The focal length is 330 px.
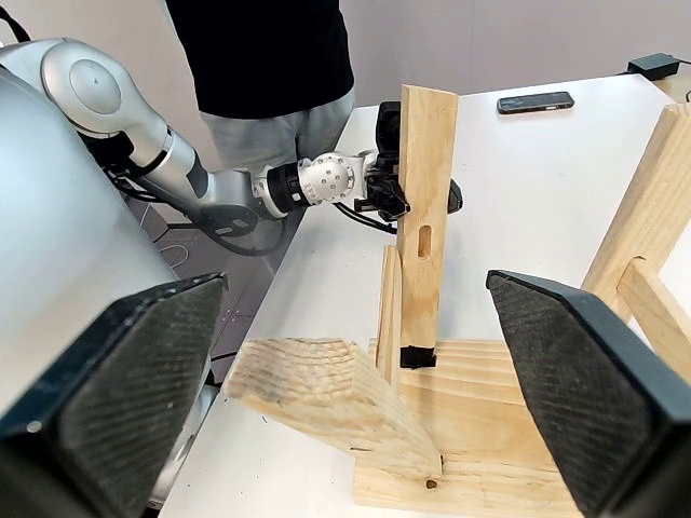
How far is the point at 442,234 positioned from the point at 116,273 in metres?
0.254

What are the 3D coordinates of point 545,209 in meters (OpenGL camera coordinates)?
(0.281, 0.083, -0.486)

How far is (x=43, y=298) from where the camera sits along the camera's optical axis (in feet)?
0.695

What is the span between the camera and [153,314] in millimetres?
67

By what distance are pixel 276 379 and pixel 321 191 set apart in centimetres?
32.6

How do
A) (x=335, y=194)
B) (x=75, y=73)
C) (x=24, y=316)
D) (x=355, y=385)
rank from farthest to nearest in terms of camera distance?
(x=335, y=194) > (x=75, y=73) > (x=24, y=316) > (x=355, y=385)

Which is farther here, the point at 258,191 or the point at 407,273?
the point at 258,191

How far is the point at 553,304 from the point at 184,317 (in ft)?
0.275

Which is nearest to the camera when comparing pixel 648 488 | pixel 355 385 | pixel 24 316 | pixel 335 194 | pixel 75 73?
pixel 648 488

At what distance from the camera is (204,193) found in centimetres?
40.1

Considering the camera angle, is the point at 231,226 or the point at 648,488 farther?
the point at 231,226

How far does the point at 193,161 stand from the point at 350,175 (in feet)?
0.602

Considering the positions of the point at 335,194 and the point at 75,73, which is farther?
the point at 335,194

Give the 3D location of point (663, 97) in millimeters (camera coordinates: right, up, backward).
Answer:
(636, 349, -662)

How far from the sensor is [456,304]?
15.58 inches

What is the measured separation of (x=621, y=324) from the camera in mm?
62

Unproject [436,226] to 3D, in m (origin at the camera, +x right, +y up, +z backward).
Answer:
(0.064, 0.032, -0.256)

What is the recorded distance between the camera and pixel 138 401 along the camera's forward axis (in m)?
0.062

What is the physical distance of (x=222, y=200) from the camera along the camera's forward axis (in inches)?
16.04

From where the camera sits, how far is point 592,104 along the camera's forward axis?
2.280 ft

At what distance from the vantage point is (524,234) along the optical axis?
459 mm

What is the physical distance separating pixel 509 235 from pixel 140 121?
461 mm

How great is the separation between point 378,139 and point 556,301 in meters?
0.265
